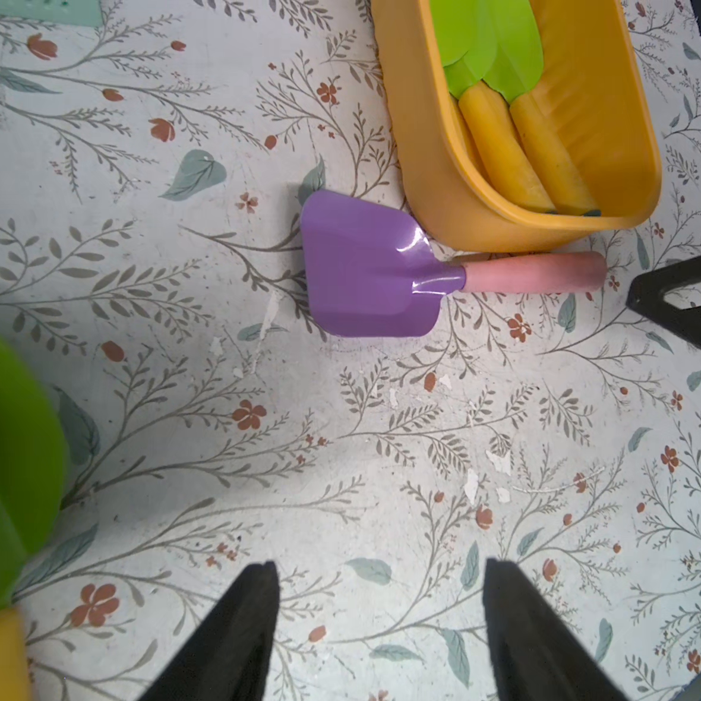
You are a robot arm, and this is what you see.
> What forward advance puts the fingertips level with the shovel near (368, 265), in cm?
15.6
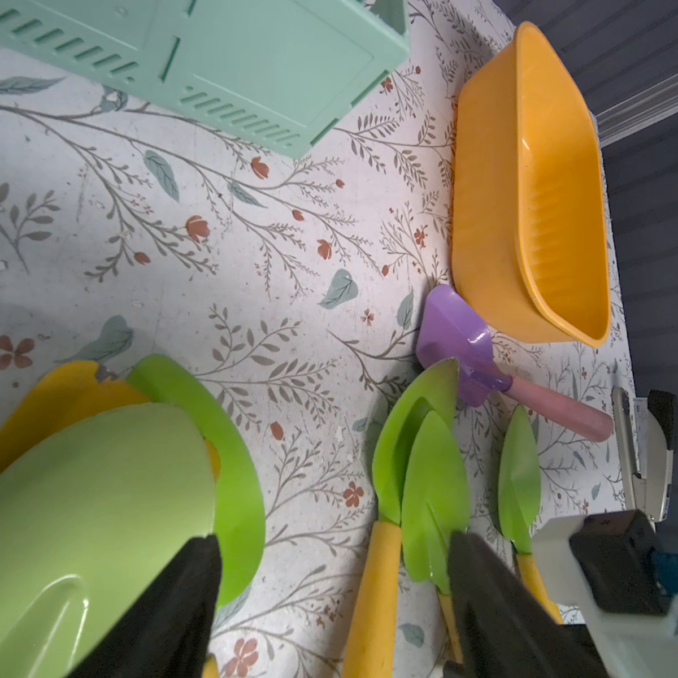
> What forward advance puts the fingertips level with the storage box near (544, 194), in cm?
36.8
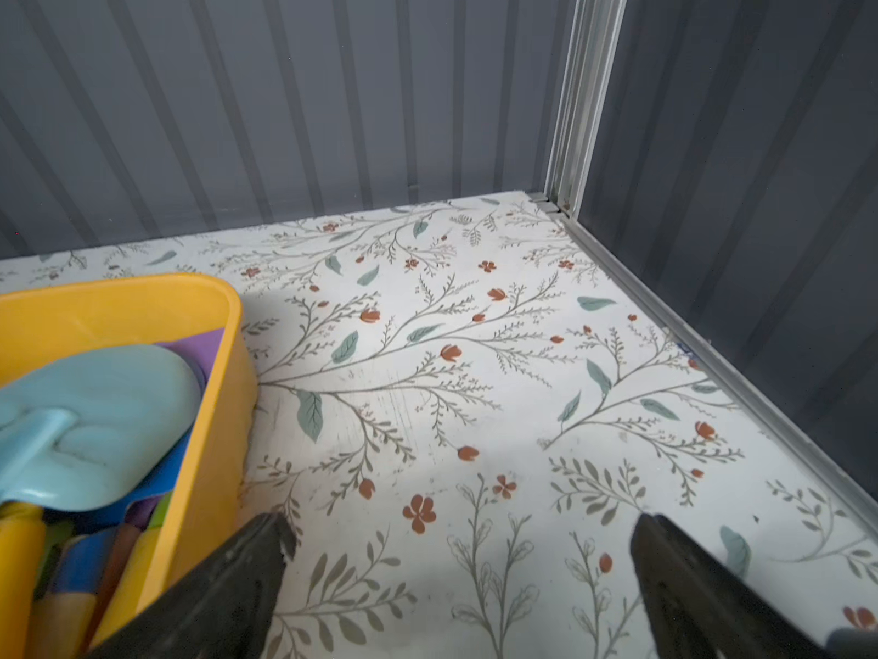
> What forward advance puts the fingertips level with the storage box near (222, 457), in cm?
6.0
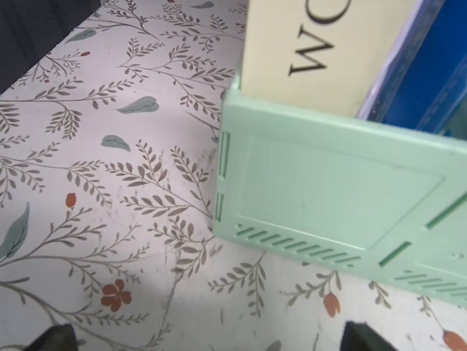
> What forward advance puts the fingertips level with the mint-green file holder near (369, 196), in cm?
1.9
